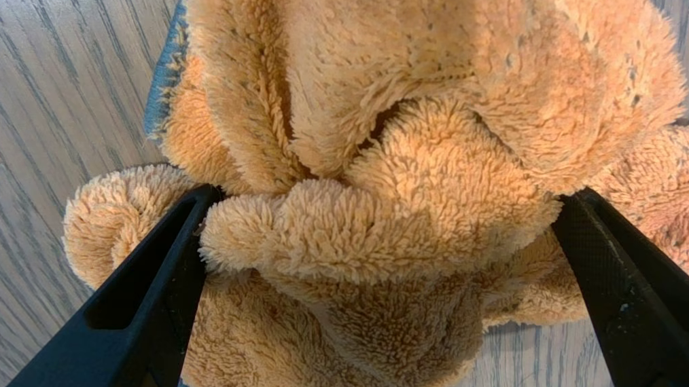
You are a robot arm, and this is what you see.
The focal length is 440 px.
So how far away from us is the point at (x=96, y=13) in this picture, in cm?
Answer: Looks like 10.9 cm.
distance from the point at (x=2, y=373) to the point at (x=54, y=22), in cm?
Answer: Around 13.4 cm, point to point.
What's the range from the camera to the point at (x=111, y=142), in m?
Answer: Around 0.122 m.
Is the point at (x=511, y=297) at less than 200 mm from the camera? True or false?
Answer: true
